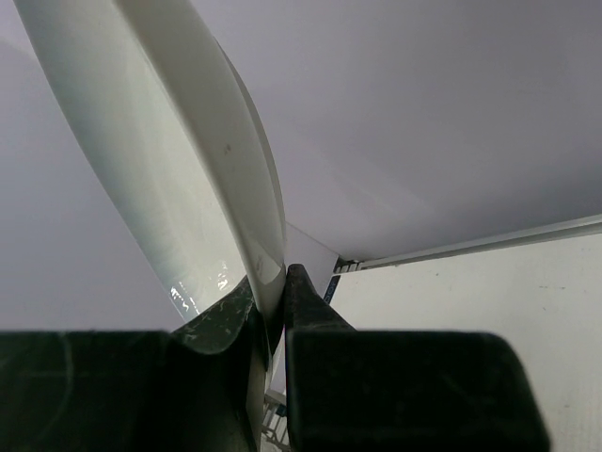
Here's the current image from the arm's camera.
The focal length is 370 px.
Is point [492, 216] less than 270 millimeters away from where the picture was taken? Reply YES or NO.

NO.

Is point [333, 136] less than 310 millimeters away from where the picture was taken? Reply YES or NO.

NO.

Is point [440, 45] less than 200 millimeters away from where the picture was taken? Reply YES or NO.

NO.

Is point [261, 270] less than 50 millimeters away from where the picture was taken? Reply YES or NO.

NO.

